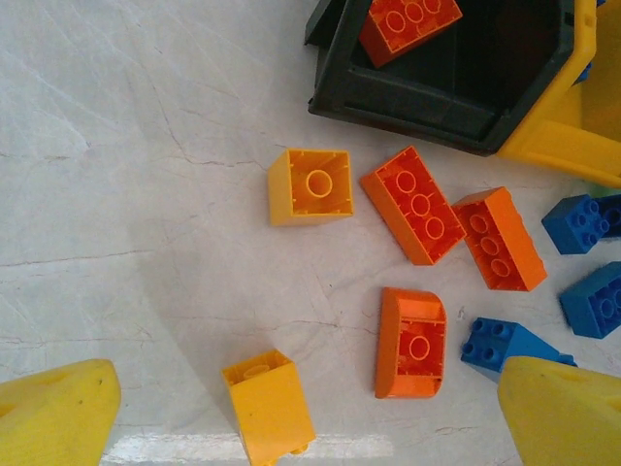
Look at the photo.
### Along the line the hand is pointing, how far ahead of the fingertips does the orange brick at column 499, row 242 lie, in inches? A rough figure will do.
5 inches.

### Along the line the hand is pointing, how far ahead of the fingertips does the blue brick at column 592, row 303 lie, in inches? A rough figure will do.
6 inches.

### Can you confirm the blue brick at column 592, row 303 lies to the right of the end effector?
Yes.

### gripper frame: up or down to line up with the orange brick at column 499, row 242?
Down.

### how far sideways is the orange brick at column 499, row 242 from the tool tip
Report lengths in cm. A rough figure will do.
Right 12 centimetres.

